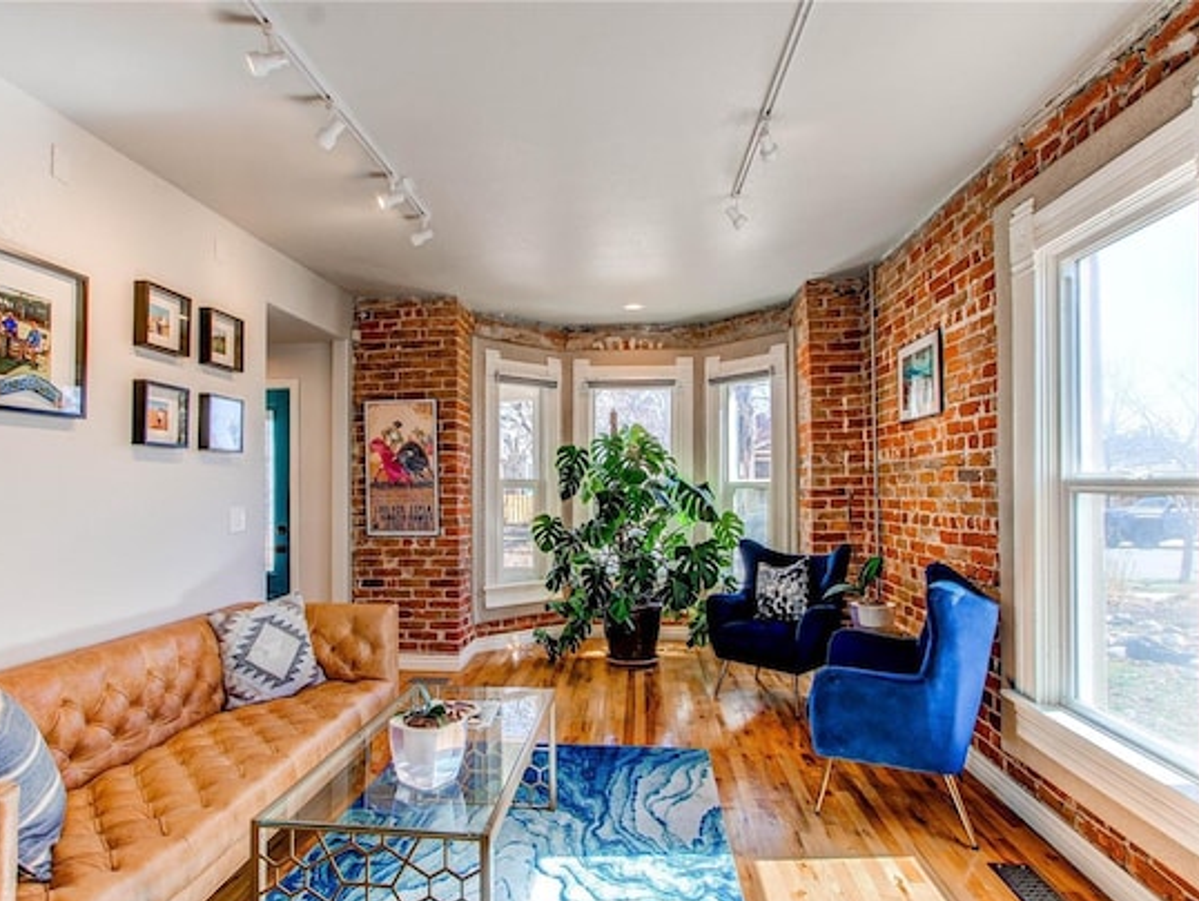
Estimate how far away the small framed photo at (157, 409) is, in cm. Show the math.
Opposite edges: (160, 382), (160, 447)
True span ~ 26.6 cm
Span in the image = 447 - 382 = 65 px
Focal length ~ 680 px
Depth = focal length * true span / span in the image = 680 * 26.6 / 65 = 278.3 cm
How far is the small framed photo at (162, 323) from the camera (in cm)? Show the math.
Opposite edges: (162, 286), (162, 353)
True span ~ 27.7 cm
Span in the image = 353 - 286 = 67 px
Depth = focal length * true span / span in the image = 680 * 27.7 / 67 = 281.1 cm
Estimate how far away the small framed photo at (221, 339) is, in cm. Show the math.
Opposite edges: (221, 310), (221, 369)
True span ~ 27.7 cm
Span in the image = 369 - 310 = 59 px
Depth = focal length * true span / span in the image = 680 * 27.7 / 59 = 319.3 cm
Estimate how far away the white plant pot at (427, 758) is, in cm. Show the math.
Opposite edges: (390, 746), (466, 746)
True span ~ 22.3 cm
Span in the image = 466 - 390 = 76 px
Depth = focal length * true span / span in the image = 680 * 22.3 / 76 = 199.5 cm
